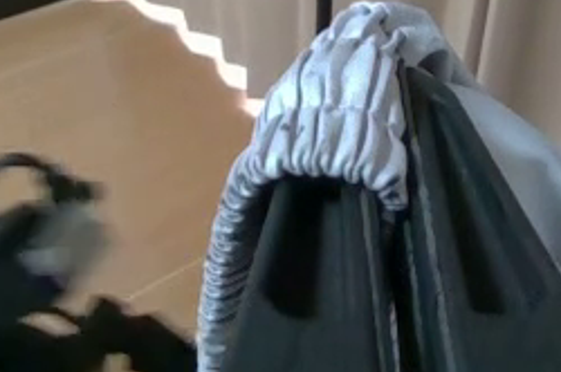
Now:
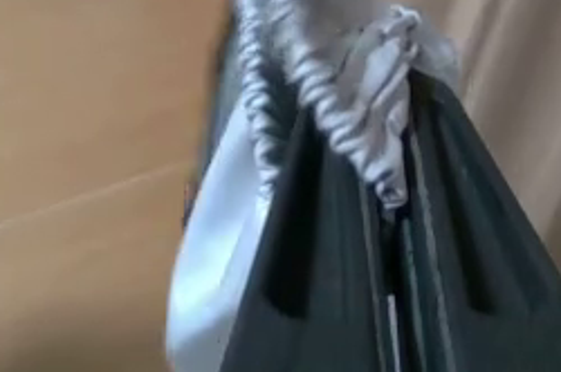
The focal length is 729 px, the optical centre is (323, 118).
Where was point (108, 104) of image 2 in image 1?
[125, 212]
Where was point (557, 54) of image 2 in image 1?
[542, 82]
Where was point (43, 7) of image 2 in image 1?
[47, 133]
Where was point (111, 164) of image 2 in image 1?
[137, 269]
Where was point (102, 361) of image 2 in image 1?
out of view
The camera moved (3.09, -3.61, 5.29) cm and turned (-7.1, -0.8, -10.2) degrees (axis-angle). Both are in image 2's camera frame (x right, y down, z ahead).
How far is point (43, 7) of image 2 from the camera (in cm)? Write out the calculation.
Same point in image 1: (47, 133)
Lens distortion: small
Without the rotation = (47, 133) rotated by (7.1, 0.8, 10.2) degrees = (66, -6)
Shift in x = 66 - 43 = 23 px
Pixels from centre = 66 - 323 = -257 px
Depth = (focal length × move right - pixels from centre × move ahead) / shift = (729 × 3.09 - (-257) × 5.29) / 23 = (2252.61 - (-1359.53)) / 23 = 3612.14 / 23 = 157.0 cm
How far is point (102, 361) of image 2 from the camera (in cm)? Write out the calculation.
Same point in image 1: out of view, so can't triangulate
Estimated depth ≈ 102.5 cm
